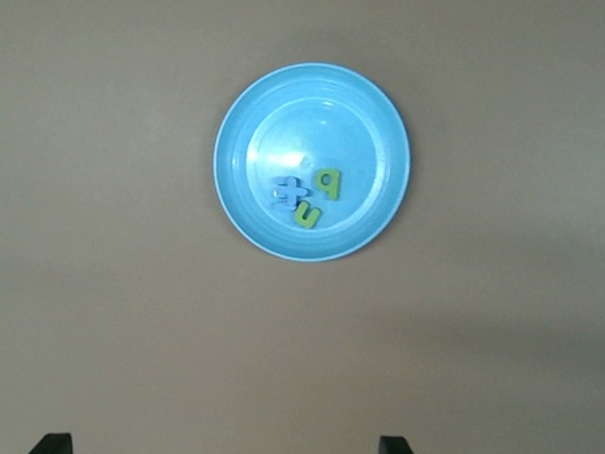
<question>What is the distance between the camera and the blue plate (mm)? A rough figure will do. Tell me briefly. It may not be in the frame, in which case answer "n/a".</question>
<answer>Depth: 545 mm.</answer>
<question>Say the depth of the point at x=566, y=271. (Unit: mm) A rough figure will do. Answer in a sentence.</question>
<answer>I'd estimate 543 mm.</answer>
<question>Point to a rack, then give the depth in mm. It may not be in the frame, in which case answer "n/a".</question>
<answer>n/a</answer>
